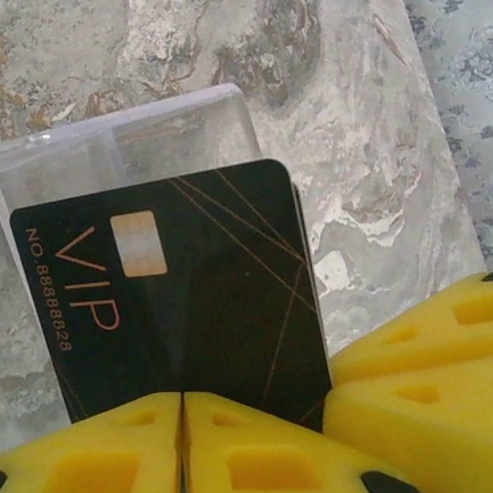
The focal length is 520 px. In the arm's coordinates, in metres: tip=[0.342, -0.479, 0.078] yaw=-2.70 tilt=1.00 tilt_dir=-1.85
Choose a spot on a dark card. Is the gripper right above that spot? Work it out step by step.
Dark card: pixel (173, 283)
Spot straight below the gripper: (182, 420)
Error right in the picture ≈ -0.011 m
Error up in the picture ≈ 0.023 m
Picture right, in the arm's axes = (cos(yaw), sin(yaw)) = (cos(-2.70), sin(-2.70)) = (-0.904, -0.427)
Picture up, in the arm's axes = (-sin(yaw), cos(yaw)) = (0.427, -0.904)
Move = error right × picture right + error up × picture up = -0.011 × (-0.904, -0.427) + 0.023 × (0.427, -0.904) = (0.020, -0.016) m
New position = tip + move = (0.342, -0.479) + (0.020, -0.016) = (0.362, -0.495) m
Length of the move = √(0.020² + (-0.016)²) = 0.026 m
Lined up (within 0.02 m)? 0.026 ≥ 0.02, so no
